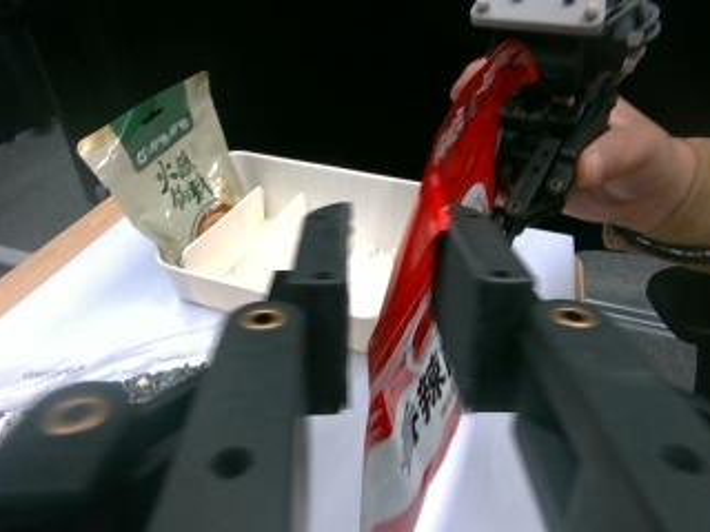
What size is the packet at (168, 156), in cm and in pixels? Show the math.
Real size ~ 12.0 cm
Edges: (138, 107), (211, 223)
Size in pixels = sqrt((211 - 138)**2 + (223 - 107)**2) = 137 px
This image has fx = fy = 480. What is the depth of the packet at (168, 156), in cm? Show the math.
Depth = focal length * real size / size in pixels = 480 * 12.0 / 137 = 42.0 cm
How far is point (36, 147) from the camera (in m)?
2.260
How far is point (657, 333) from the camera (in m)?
1.296
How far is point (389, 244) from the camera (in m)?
0.484
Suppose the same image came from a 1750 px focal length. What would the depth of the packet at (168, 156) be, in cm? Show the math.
Depth = focal length * real size / size in pixels = 1750 * 12.0 / 137 = 153.3 cm
